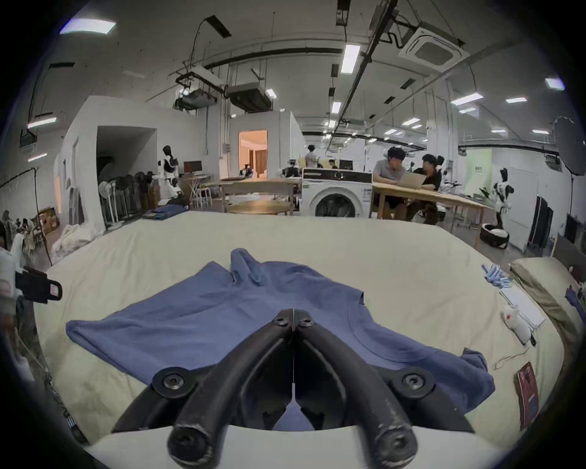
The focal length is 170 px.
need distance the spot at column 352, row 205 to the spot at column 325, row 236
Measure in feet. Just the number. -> 2.7
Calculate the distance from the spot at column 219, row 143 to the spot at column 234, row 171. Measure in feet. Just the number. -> 4.0
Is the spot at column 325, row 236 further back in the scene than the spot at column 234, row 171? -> No.
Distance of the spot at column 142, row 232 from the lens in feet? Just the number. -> 2.1
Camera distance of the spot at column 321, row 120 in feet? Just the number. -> 22.3
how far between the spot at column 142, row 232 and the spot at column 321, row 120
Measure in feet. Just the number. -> 27.3
